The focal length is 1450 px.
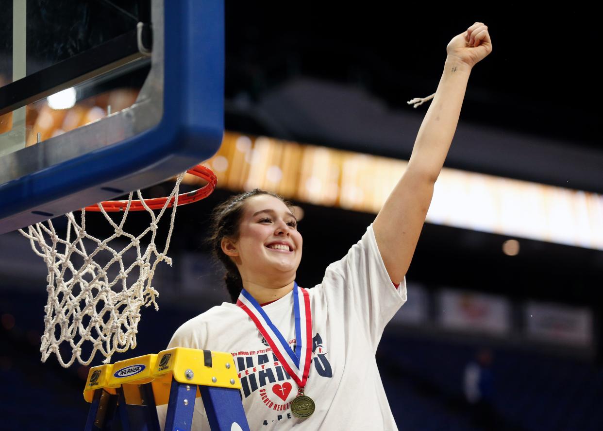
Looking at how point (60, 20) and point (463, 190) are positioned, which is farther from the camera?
point (463, 190)

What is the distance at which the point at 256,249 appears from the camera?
189 inches

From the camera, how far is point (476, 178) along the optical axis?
20.9 m

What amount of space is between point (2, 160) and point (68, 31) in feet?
1.18

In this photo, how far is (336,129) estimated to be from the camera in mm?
21453

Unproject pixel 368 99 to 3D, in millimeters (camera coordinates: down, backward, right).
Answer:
(-1714, -21453, 993)

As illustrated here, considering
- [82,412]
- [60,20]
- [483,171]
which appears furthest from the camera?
[483,171]

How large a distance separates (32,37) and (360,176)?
15.7m

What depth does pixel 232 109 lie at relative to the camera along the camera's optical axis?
65.0ft

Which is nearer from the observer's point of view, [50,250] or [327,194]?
[50,250]

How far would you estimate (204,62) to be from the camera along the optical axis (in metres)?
2.95

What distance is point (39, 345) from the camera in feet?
53.2

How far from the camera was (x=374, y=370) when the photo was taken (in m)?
4.34

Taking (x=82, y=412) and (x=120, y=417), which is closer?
(x=120, y=417)

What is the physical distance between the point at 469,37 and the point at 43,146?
1633mm

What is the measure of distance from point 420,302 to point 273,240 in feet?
60.2

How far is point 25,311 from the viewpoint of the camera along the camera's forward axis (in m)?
17.5

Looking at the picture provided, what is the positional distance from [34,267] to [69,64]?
1502cm

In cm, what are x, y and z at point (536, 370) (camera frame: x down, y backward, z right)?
(245, -2294, 371)

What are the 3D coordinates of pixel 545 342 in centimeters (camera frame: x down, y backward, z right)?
(209, -2398, 403)

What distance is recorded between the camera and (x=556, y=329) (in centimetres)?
2427

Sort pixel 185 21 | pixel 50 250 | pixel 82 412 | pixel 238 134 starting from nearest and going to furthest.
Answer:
pixel 185 21 < pixel 50 250 < pixel 82 412 < pixel 238 134

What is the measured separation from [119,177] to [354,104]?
18.6m
